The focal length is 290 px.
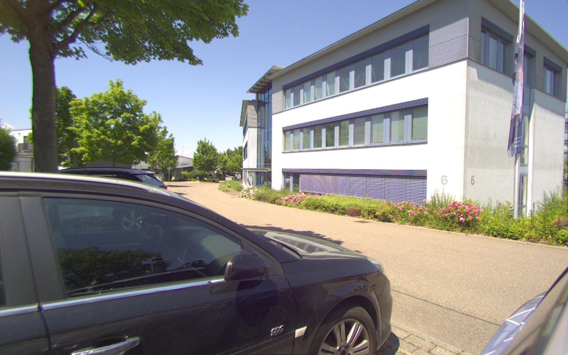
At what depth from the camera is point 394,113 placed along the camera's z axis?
15.1 meters

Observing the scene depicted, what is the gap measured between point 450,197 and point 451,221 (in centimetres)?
159

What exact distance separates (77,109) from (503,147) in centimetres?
2758

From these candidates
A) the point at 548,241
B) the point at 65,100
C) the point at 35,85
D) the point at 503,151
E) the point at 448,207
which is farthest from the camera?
the point at 65,100

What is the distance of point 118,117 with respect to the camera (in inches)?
897

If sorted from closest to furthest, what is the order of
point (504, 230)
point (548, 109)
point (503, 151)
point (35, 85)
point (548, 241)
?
point (35, 85) < point (548, 241) < point (504, 230) < point (503, 151) < point (548, 109)

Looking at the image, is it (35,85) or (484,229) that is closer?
(35,85)

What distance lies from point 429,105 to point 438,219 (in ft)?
19.6

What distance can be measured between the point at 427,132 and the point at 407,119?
122 cm

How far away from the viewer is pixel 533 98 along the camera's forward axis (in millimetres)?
16181

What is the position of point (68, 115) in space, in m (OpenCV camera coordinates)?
(-17.59, -4.67, 24.37)

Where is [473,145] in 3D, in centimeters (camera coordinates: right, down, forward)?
(811, -115, 1233)

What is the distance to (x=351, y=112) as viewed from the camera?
17387 millimetres

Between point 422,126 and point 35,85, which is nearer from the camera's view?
point 35,85

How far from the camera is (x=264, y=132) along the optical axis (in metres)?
33.2

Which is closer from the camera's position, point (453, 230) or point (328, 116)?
point (453, 230)

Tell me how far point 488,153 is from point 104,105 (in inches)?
962

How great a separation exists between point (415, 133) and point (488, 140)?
9.90 feet

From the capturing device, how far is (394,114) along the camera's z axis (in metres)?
15.2

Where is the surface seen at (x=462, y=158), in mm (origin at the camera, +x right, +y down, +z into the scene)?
(7573, -635, 12184)

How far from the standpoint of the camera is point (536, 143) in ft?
53.0

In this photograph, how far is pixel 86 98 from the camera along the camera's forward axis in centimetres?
2099

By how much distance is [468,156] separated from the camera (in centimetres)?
1215
